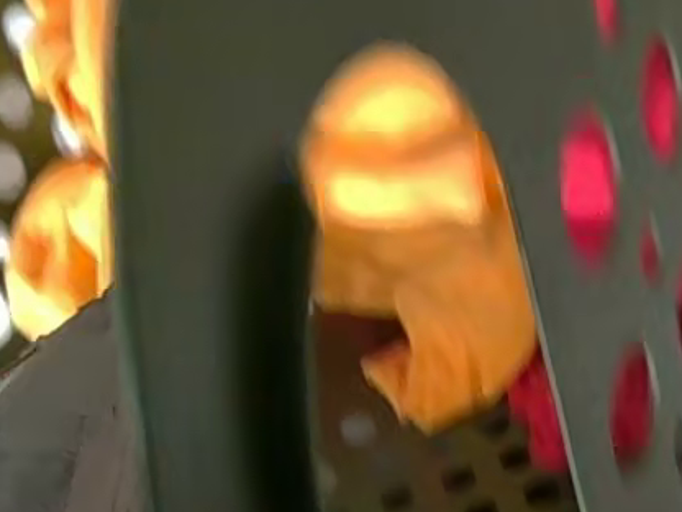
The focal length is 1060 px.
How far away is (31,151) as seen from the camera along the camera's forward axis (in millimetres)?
385

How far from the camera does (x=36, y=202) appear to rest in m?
0.374

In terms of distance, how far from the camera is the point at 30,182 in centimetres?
38.5

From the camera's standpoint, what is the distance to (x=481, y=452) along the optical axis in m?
0.407

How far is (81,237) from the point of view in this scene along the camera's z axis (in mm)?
361

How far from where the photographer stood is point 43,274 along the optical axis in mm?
371

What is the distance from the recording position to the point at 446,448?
41.7cm
